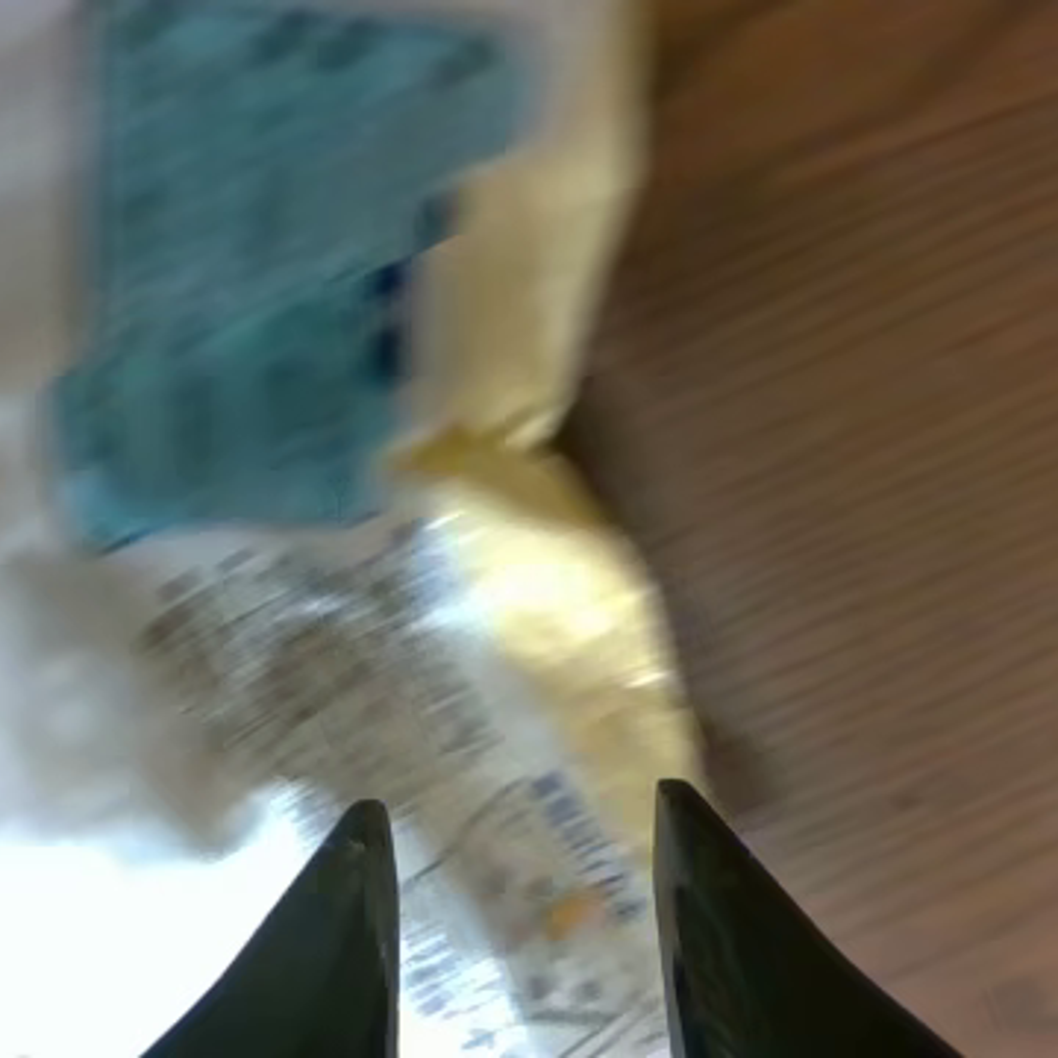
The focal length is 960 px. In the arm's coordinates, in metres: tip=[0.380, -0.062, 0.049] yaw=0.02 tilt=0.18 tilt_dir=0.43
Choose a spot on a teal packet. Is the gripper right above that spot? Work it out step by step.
Teal packet: at (292, 121)
Where the gripper would land: (450, 672)
Gap right in the picture: about -0.017 m
Gap up in the picture: about 0.071 m
Picture right, in the arm's axes = (cos(yaw), sin(yaw)) = (cos(0.02), sin(0.02)) = (1.000, 0.020)
Picture up, in the arm's axes = (-sin(yaw), cos(yaw)) = (-0.020, 1.000)
Move = gap right * picture right + gap up * picture up = -0.017 * (1.000, 0.020) + 0.071 * (-0.020, 1.000) = (-0.018, 0.071) m
New position = tip + move = (0.380, -0.062) + (-0.018, 0.071) = (0.362, 0.009) m
Length of the move = sqrt((-0.018)^2 + 0.071^2) = 0.073 m
Lined up (within 0.02 m)? 0.073 >= 0.02, so no
